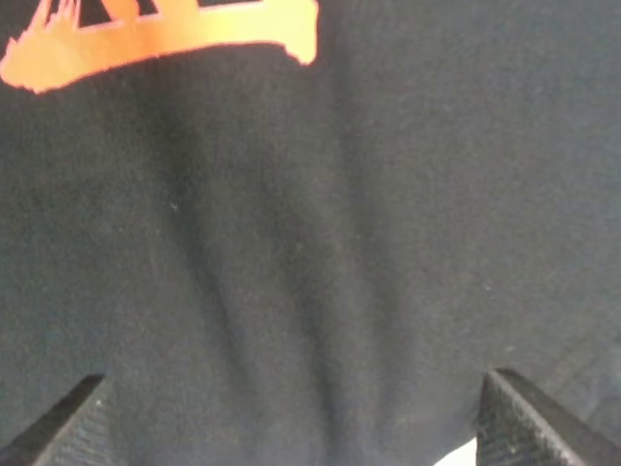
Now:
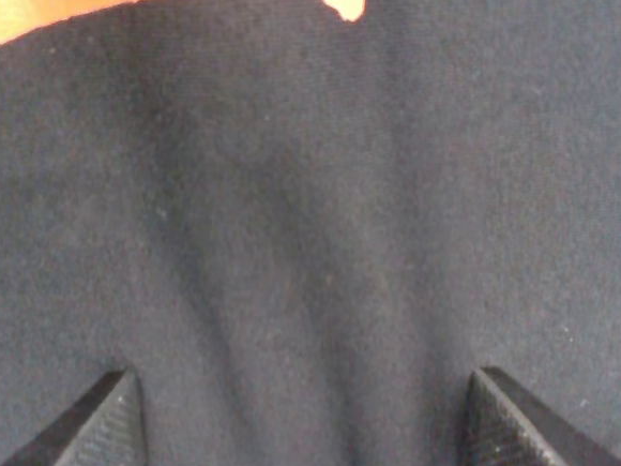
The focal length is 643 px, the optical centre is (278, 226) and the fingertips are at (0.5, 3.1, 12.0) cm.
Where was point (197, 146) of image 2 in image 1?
[201, 153]
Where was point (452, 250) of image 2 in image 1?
[394, 227]
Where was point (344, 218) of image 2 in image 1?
[308, 200]
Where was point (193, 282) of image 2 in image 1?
[197, 258]
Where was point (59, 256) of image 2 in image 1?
[97, 241]
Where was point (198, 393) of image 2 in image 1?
[202, 348]
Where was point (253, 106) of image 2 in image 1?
[240, 123]
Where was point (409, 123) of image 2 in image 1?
[354, 133]
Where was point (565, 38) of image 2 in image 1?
[465, 69]
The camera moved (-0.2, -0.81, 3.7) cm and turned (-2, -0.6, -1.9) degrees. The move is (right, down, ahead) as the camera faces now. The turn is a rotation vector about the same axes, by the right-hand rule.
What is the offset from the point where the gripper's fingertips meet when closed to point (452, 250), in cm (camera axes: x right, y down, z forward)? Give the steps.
Same point in image 1: (394, 227)
Lens distortion: small
Without the rotation = (394, 227) rotated by (2, 0.6, 1.9) degrees = (401, 208)
Shift in x = 401 − 452 = -51 px
Pixels from centre = 401 − 278 = 123 px
Depth = (focal length × move right − pixels from centre × move ahead) ÷ shift = (643 × (-0.2) − 123 × 3.7) ÷ (-51) = (-128.6 − 455.1) ÷ (-51) = -583.7 ÷ (-51) = 11.4 cm
Right of the camera = (x − centre x) × depth ÷ focal length = (452 − 278) × 11.4 ÷ 643 = 3.1 cm
Down from the camera = (y − centre y) × depth ÷ focal length = (250 − 226) × 11.4 ÷ 643 = 0.4 cm
From the fingertips = (right, down, depth) − fingertips = (3.1, 0.4, 11.4) − (0.5, 3.1, 12.0) = (2.6, -2.7, -0.6) cm
Would the fingertips close on that exact spot? no
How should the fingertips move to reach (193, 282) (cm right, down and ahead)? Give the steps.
Same point in image 1: (197, 258)
Lens distortion: small
Without the rotation = (197, 258) rotated by (2, 0.6, 1.9) degrees = (203, 233)
Shift in y = 233 − 282 = -49 px
Pixels from centre = 233 − 226 = 7 px
Depth = (focal length × move down − pixels from centre × move ahead) ÷ shift = (643 × (-0.81) − 7 × 3.7) ÷ (-49) = (-520.83 − 25.9) ÷ (-49) = -546.73 ÷ (-49) = 11.2 cm
Right of the camera = (x − centre x) × depth ÷ focal length = (193 − 278) × 11.2 ÷ 643 = -1.5 cm
Down from the camera = (y − centre y) × depth ÷ focal length = (282 − 226) × 11.2 ÷ 643 = 1.0 cm
From the fingertips = (right, down, depth) − fingertips = (-1.5, 1.0, 11.2) − (0.5, 3.1, 12.0) = (-2.0, -2.1, -0.8) cm
Would the fingertips close on that exact spot? no
